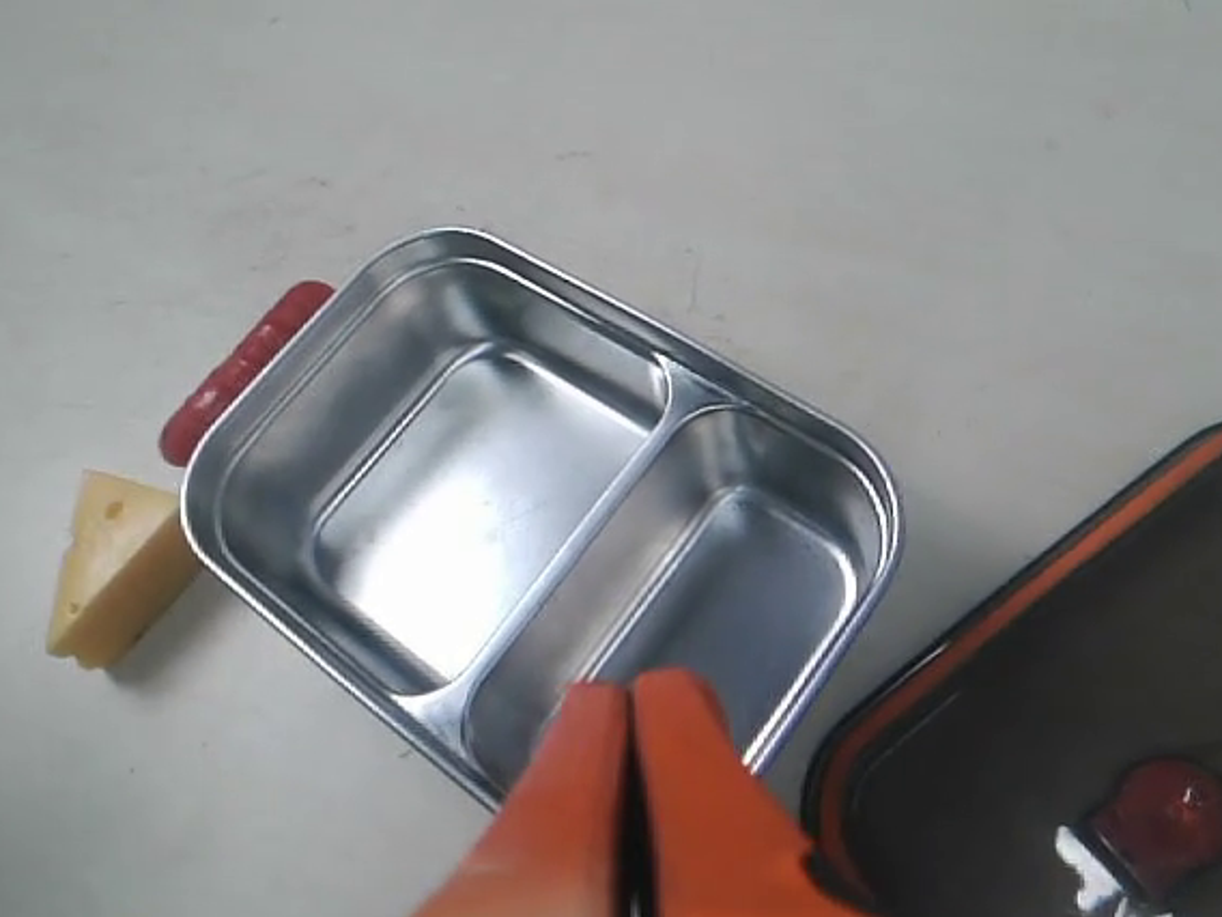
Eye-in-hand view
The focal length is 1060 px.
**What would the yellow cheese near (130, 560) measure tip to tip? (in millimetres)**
Looks like 72 millimetres.

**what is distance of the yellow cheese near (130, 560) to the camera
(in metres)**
Its depth is about 0.401 metres.

